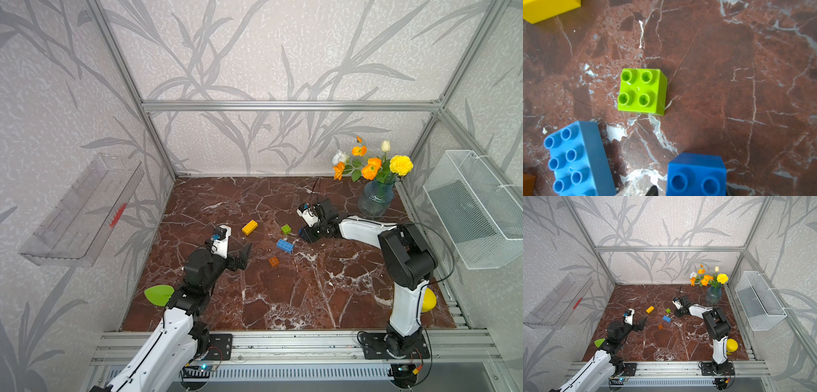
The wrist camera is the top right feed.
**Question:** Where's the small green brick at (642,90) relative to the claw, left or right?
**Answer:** left

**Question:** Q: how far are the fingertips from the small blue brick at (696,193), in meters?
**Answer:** 0.026 meters

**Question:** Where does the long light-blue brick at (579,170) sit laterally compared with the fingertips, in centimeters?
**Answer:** 8.4 centimeters left

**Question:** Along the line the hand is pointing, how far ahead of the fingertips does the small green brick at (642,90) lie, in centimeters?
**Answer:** 3.8 centimeters

